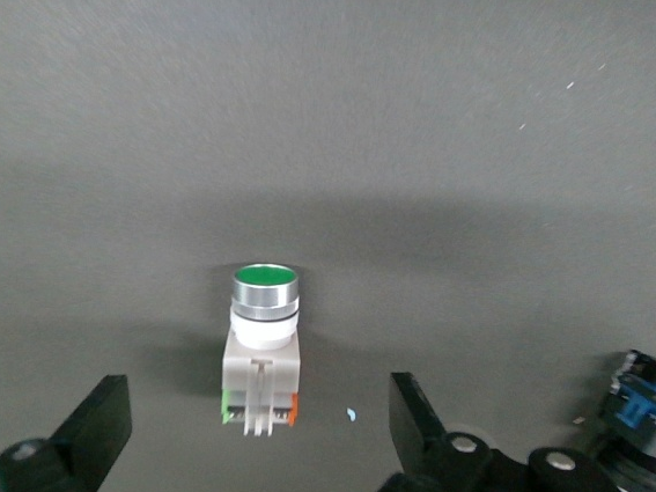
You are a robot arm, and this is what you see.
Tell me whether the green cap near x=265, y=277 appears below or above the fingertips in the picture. Above.
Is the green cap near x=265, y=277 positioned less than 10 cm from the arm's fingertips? Yes.
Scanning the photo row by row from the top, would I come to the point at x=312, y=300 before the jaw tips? Yes.
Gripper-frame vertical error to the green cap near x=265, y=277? 4.3 cm up.
